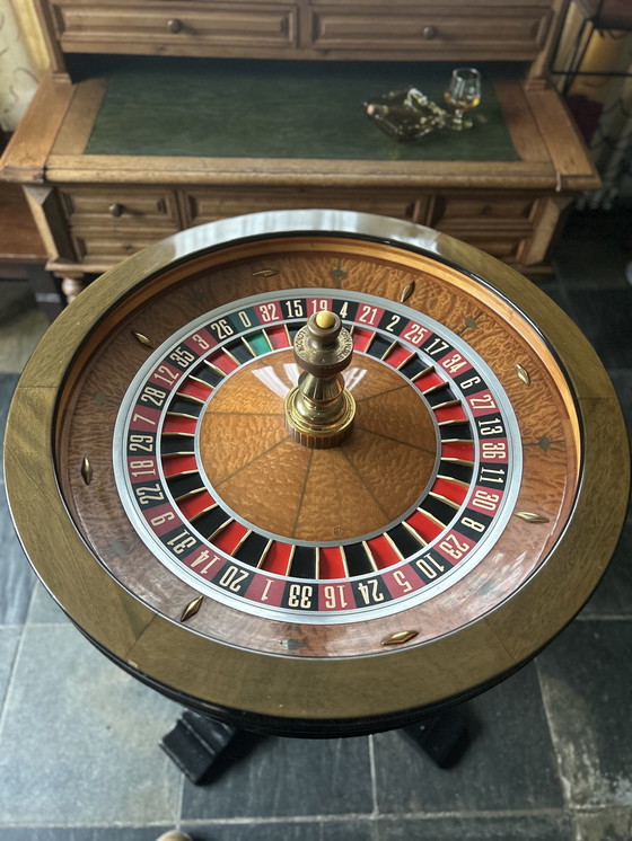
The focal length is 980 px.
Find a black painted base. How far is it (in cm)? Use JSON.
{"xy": [217, 741], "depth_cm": 174.6}
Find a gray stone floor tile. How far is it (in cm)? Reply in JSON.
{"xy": [286, 781], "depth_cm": 176.1}
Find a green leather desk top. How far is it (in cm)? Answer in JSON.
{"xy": [279, 113], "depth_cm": 214.8}
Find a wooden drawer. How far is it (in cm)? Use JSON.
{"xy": [298, 198], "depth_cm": 207.6}
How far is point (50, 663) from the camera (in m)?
1.866
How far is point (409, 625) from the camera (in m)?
1.344
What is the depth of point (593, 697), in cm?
186.4
